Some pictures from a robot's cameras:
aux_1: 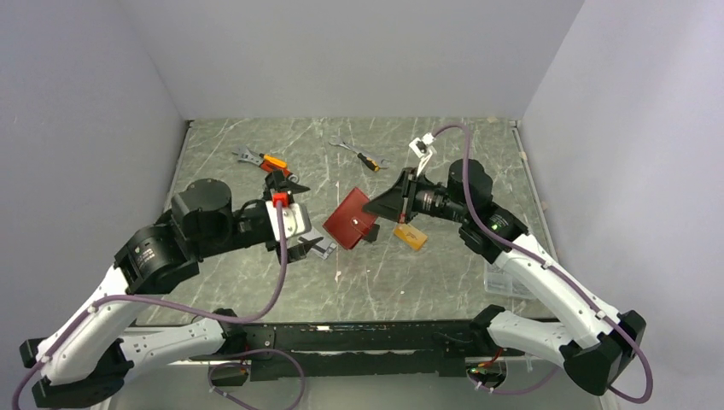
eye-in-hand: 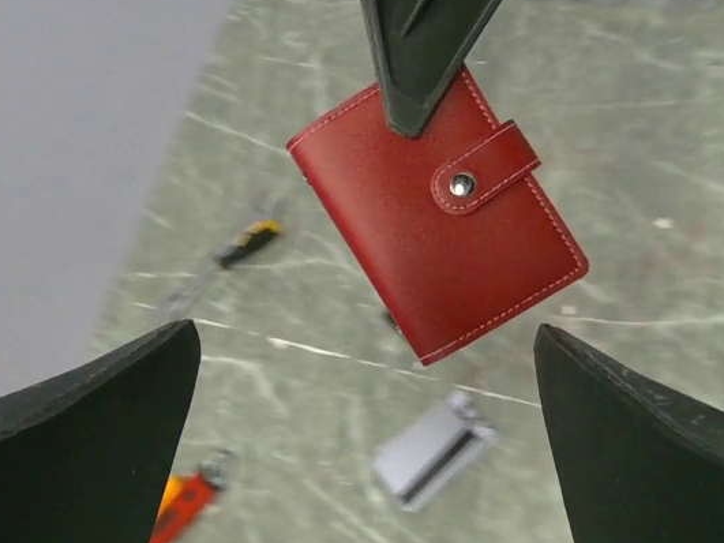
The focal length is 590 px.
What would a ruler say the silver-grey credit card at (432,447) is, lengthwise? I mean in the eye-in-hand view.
~10.6 cm
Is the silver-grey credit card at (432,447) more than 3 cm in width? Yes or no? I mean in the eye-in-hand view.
yes
